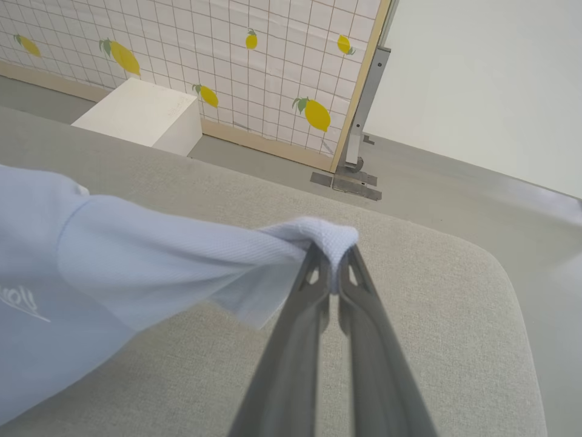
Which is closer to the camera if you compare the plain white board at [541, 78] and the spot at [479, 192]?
the plain white board at [541, 78]
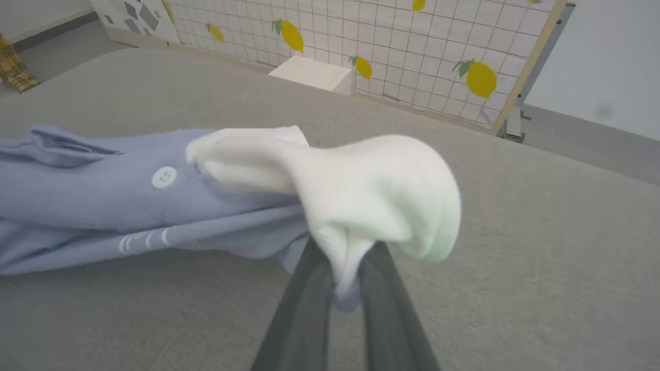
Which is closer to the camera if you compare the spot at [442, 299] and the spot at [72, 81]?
the spot at [442, 299]
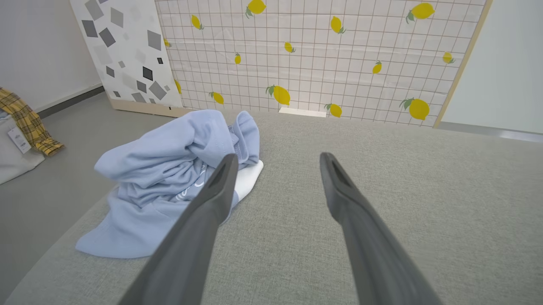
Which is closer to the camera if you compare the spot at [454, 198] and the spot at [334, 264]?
the spot at [334, 264]
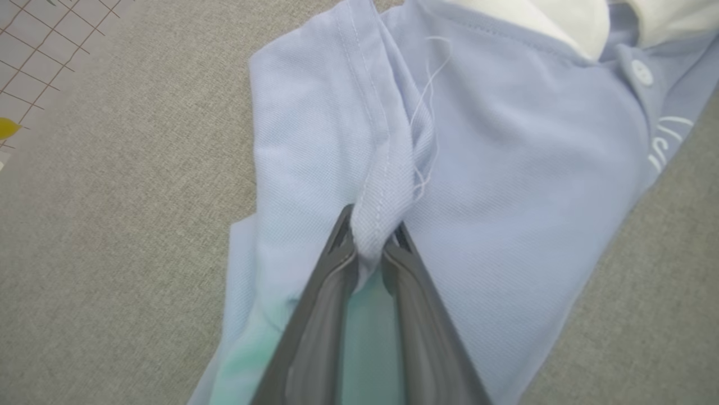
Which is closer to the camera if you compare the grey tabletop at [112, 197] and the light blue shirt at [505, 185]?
the light blue shirt
